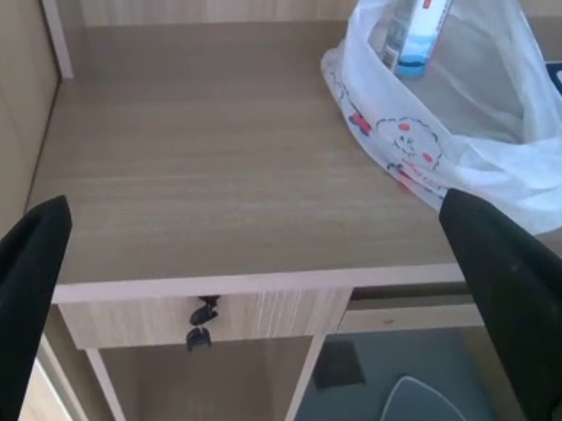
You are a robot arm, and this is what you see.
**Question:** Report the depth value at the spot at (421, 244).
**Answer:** 46.7 cm

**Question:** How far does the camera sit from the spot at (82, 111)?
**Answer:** 54.7 cm

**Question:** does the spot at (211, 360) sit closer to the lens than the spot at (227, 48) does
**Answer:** No

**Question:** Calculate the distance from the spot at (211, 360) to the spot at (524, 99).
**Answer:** 69.2 cm

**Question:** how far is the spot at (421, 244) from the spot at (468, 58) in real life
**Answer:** 29.6 cm

